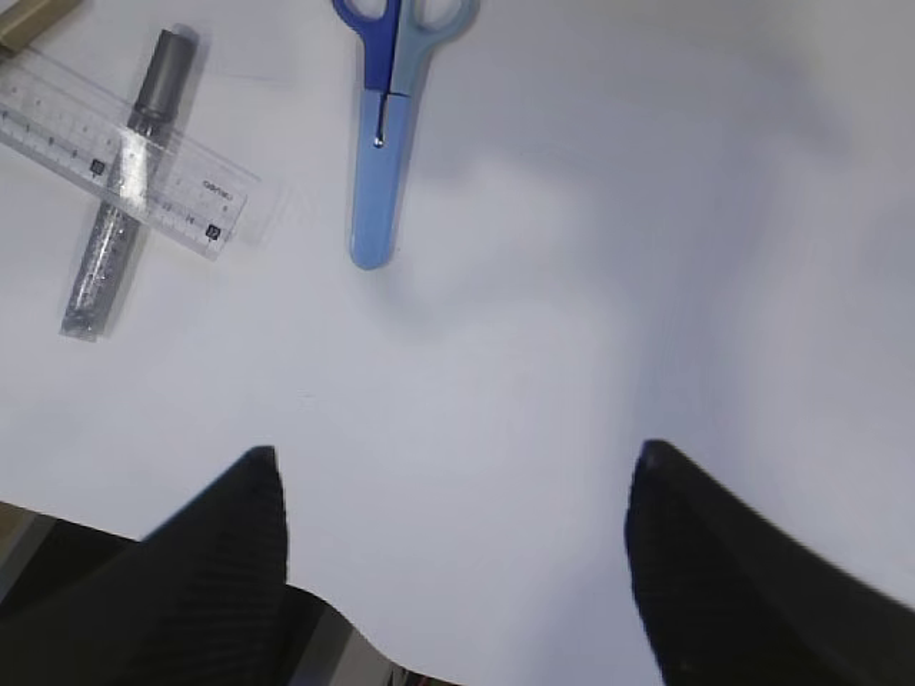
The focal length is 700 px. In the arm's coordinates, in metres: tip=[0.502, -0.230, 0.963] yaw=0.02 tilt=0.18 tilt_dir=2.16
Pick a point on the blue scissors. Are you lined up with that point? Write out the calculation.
Blue scissors: pixel (398, 43)
Where the gripper would land: (486, 265)
Error right in the image ≈ -0.034 m
Error up in the image ≈ 0.085 m
Image right, in the arm's axes = (cos(yaw), sin(yaw)) = (cos(0.02), sin(0.02)) = (1.000, 0.020)
Image up, in the arm's axes = (-sin(yaw), cos(yaw)) = (-0.020, 1.000)
Move = error right * image right + error up * image up = -0.034 * (1.000, 0.020) + 0.085 * (-0.020, 1.000) = (-0.036, 0.084) m
New position = tip + move = (0.502, -0.230) + (-0.036, 0.084) = (0.466, -0.146) m
Distance to move = sqrt((-0.036)^2 + 0.084^2) = 0.091 m
Lined up (within 0.02 m)? 0.091 >= 0.02, so no
